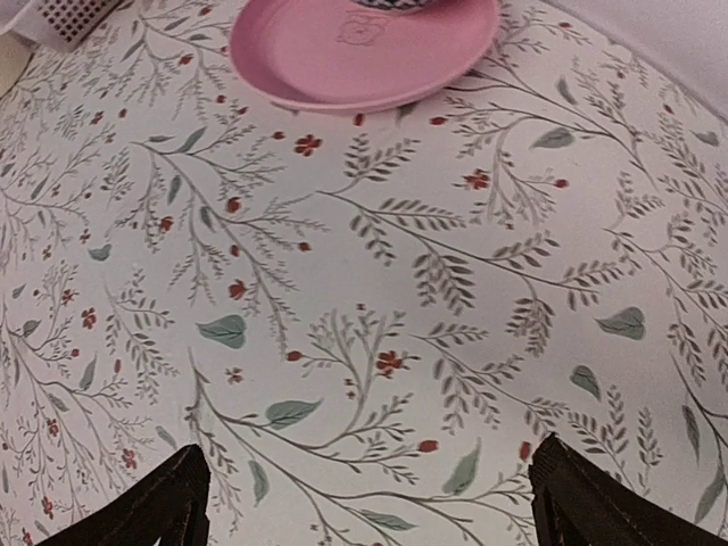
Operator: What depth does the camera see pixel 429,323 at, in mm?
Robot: approximately 196 millimetres
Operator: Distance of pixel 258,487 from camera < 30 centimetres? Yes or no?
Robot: yes
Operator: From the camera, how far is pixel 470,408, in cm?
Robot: approximately 18.1 centimetres
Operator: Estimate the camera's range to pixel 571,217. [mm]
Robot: approximately 198 millimetres
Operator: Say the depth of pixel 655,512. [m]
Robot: approximately 0.049 metres
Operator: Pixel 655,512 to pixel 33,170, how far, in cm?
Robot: approximately 49.6 centimetres
